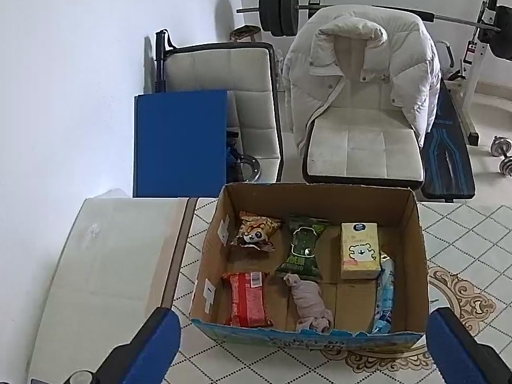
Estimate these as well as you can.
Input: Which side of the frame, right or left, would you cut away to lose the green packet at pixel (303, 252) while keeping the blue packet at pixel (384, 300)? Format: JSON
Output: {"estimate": "left"}
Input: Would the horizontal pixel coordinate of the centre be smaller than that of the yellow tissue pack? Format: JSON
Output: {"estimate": "yes"}
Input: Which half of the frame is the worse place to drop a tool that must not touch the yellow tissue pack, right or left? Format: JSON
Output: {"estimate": "right"}
